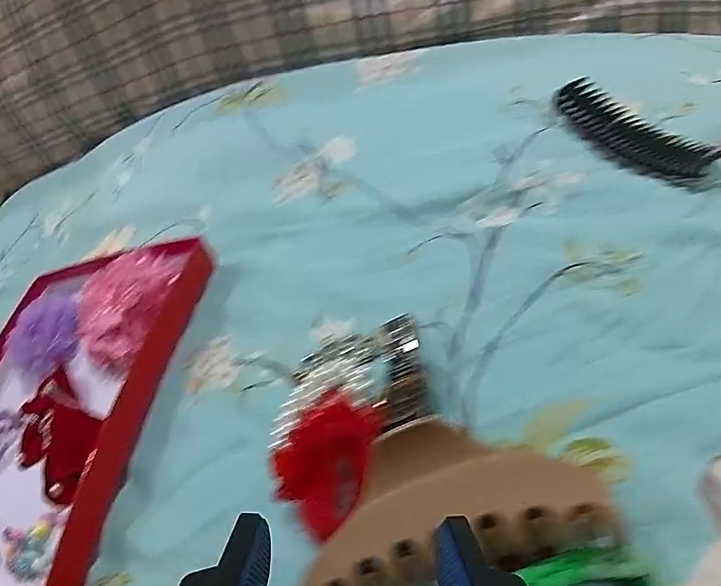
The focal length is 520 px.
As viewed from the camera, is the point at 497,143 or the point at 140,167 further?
the point at 140,167

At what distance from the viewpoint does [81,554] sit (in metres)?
0.222

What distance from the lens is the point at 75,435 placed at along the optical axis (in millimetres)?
271

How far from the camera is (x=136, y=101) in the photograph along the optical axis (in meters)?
0.551

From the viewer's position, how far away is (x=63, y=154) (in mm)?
607

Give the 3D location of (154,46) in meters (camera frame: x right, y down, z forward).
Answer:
(-0.221, -0.286, 0.499)

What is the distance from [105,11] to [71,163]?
0.233 m

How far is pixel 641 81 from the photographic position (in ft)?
1.122

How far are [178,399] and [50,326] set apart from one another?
0.158m

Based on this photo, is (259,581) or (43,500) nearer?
(259,581)

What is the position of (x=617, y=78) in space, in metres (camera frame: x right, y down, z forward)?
(0.203, -0.182, 0.355)

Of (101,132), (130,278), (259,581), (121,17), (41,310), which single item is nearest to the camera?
(259,581)

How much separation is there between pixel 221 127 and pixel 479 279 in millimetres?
322

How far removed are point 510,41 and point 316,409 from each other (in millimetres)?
401

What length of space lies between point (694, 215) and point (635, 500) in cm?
17.2

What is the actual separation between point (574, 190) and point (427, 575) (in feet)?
0.788

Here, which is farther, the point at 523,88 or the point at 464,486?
the point at 523,88

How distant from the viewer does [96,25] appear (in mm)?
475

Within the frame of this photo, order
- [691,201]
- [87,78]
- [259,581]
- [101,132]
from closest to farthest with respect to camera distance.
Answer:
1. [259,581]
2. [691,201]
3. [87,78]
4. [101,132]

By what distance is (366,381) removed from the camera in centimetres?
26.1

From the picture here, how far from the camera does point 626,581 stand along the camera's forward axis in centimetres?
13.2

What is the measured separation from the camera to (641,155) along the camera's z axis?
0.286m

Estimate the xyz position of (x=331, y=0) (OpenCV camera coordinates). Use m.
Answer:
(-0.026, -0.297, 0.459)
